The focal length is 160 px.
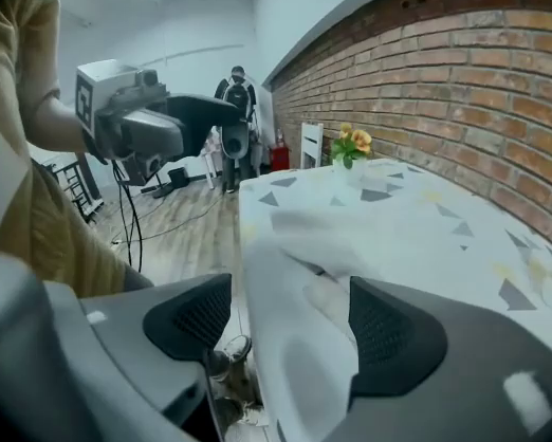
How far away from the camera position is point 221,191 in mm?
2153

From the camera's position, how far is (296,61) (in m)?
1.002

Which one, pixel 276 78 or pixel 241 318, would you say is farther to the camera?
pixel 276 78

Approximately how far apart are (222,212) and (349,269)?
1697mm

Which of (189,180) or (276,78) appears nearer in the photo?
(276,78)

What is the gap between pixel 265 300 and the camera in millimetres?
174

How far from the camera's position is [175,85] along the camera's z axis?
1.705 meters

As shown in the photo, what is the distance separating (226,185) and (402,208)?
2.109 metres

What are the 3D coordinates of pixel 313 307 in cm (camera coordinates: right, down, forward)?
(3.8, 9.3, 16.0)

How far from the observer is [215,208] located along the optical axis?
5.909 feet

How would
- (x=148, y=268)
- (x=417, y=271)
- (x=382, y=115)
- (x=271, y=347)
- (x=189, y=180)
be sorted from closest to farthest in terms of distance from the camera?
(x=271, y=347) < (x=417, y=271) < (x=382, y=115) < (x=148, y=268) < (x=189, y=180)

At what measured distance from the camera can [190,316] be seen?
2.45 inches

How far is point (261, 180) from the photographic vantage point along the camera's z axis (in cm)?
46.0

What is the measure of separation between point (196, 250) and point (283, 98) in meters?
1.879

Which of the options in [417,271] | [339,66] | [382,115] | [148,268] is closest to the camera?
[417,271]

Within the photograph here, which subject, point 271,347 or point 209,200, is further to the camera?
point 209,200

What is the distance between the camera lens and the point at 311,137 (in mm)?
1058

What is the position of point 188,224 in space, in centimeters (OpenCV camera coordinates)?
(-92.0, 5.4, 160.1)

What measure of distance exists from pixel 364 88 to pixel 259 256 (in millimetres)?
836

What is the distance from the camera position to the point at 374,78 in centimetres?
44.2

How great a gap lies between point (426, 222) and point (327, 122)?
0.959m

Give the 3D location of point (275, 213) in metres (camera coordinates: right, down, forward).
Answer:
(-0.001, -0.016, 0.314)

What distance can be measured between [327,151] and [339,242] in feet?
3.230
